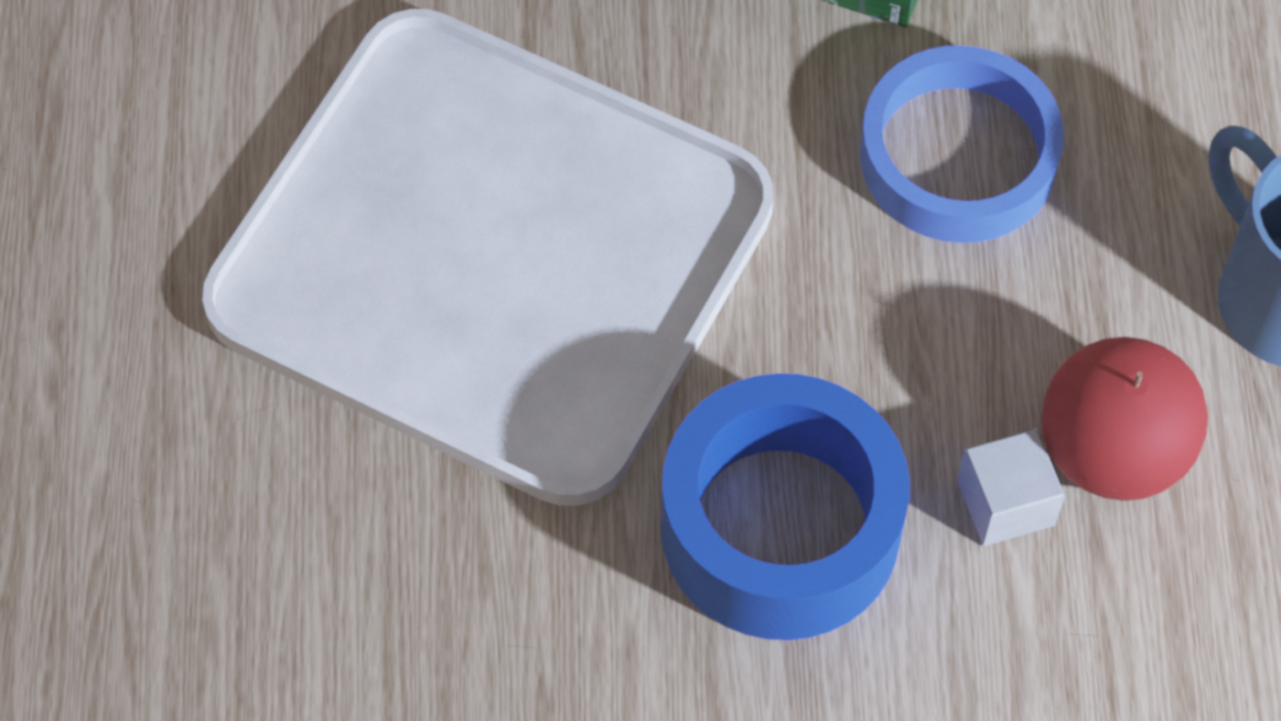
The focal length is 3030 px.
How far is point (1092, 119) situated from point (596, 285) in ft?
0.83

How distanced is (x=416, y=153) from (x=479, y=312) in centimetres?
9.0

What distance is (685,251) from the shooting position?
4.602 feet

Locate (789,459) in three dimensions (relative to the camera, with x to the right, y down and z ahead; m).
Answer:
(0.067, 0.045, 1.359)

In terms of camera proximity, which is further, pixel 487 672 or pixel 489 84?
pixel 489 84

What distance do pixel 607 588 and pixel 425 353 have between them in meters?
0.14

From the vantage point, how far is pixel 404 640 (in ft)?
4.32

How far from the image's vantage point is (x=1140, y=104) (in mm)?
1444

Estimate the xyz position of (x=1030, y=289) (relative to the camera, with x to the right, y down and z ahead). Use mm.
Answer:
(180, -33, 1399)

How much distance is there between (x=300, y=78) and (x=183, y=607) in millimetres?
274

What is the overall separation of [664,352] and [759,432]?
6.7 cm

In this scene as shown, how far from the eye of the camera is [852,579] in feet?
4.20

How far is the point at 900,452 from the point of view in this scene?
1308 mm

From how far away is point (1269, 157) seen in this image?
1345 millimetres

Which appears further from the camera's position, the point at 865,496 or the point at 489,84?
the point at 489,84

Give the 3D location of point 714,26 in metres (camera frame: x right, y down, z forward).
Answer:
(0.036, -0.161, 1.462)

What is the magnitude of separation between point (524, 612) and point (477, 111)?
0.26 meters

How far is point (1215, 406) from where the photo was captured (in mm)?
1372

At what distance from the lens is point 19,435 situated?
4.463ft

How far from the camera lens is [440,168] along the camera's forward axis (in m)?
1.42

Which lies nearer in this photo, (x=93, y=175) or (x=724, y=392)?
(x=724, y=392)
